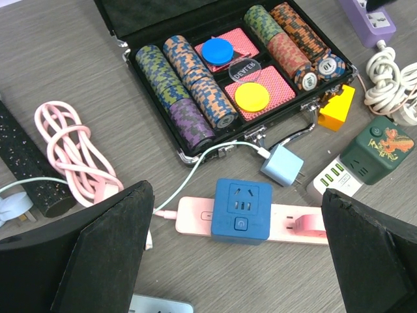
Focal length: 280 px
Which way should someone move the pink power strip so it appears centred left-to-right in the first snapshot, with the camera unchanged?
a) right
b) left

b) left

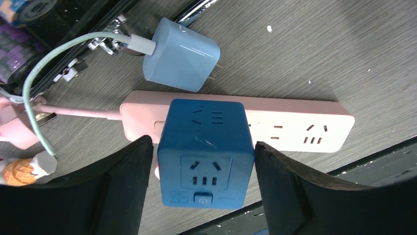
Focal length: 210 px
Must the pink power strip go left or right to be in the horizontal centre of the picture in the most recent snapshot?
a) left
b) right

a) left

